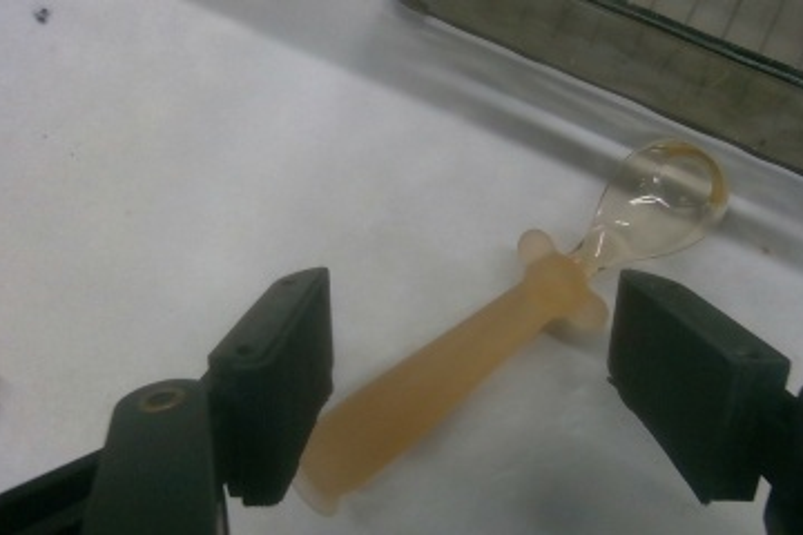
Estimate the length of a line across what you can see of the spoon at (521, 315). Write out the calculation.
Actual size ≈ 13.1 cm
Edges: (311, 503), (705, 153)
Size in pixels = sqrt((705 - 311)^2 + (503 - 153)^2) = 527 px
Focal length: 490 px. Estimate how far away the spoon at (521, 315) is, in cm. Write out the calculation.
Depth = focal length * actual size / size in pixels = 490 * 13.1 / 527 = 12.2 cm
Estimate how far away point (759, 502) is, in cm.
10.1
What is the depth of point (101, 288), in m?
0.13
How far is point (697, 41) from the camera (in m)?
0.10
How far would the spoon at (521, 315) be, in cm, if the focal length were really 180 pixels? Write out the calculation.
Depth = focal length * actual size / size in pixels = 180 * 13.1 / 527 = 4.5 cm
